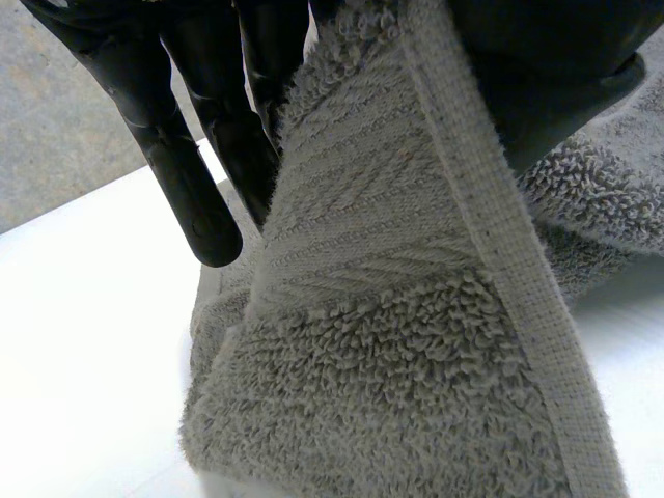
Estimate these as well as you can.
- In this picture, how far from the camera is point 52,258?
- 45.8 cm.
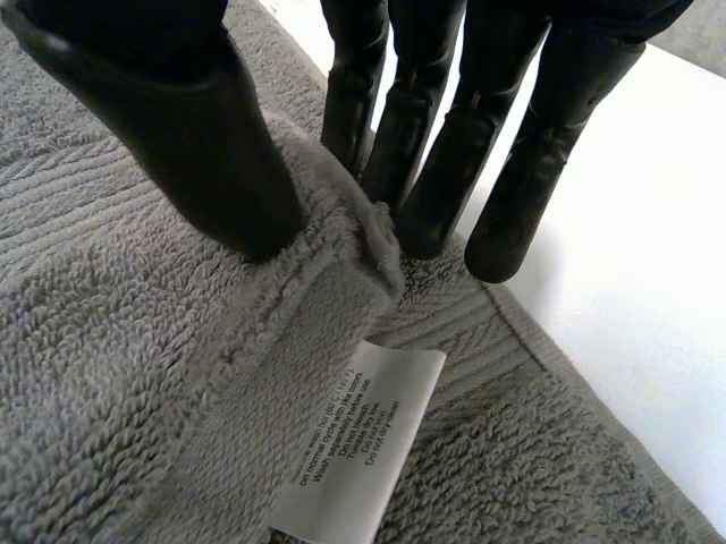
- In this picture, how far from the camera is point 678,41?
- 45.6 cm.
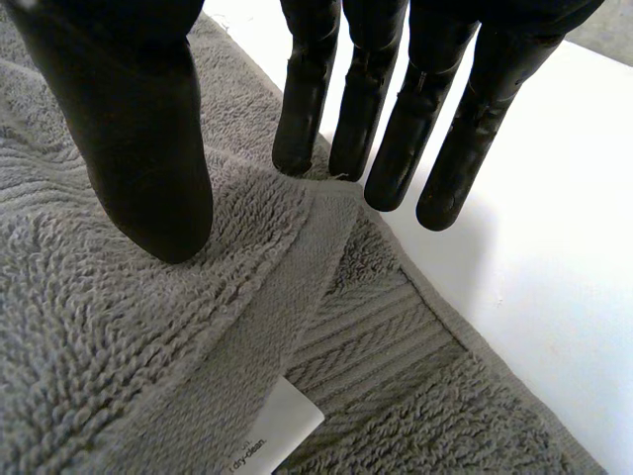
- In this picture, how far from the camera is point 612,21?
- 43.2 cm.
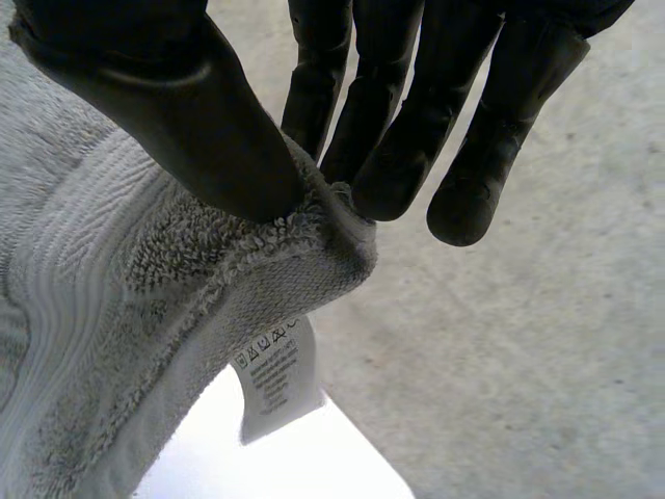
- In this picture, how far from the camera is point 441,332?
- 69.7 cm.
